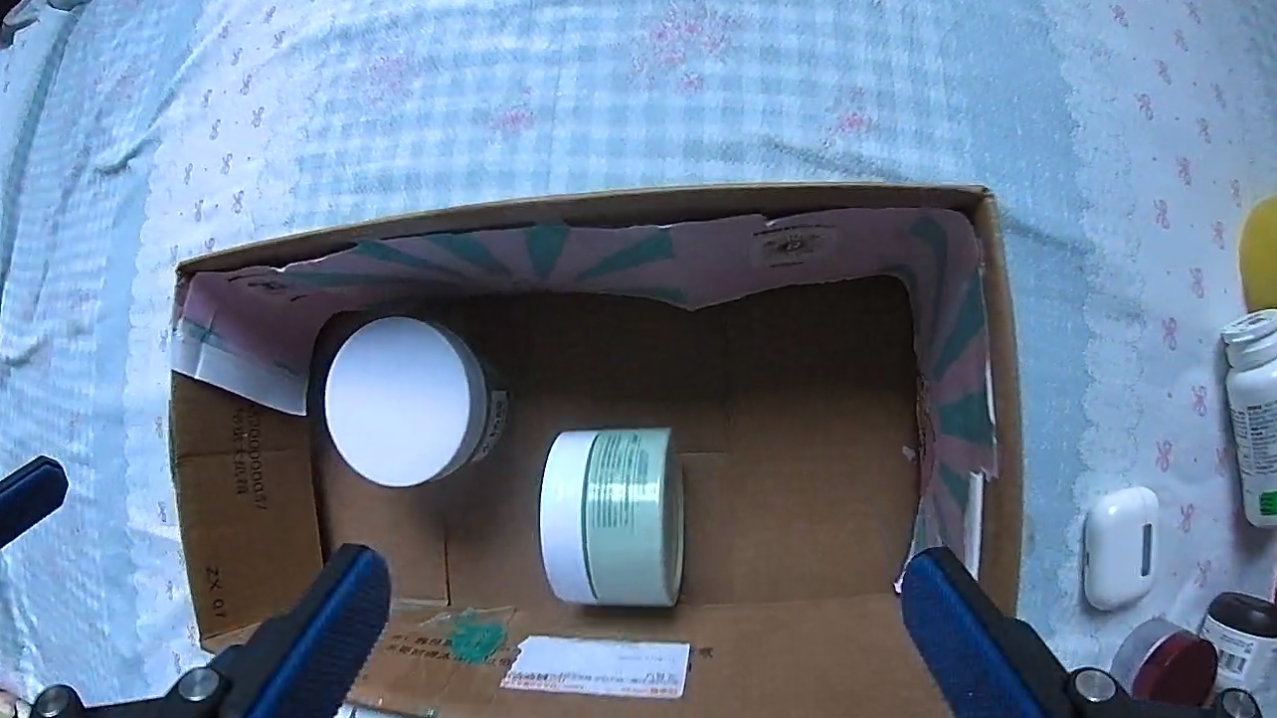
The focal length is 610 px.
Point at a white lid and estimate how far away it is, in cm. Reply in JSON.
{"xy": [567, 517], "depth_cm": 20.1}
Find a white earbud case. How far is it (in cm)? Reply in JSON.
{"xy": [1117, 545], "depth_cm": 20.6}
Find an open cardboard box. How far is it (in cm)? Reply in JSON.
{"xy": [789, 694], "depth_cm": 17.4}
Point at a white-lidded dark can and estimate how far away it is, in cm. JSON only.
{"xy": [406, 401], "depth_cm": 22.4}
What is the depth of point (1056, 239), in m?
0.225
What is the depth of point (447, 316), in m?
0.273
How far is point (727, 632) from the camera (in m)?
0.216
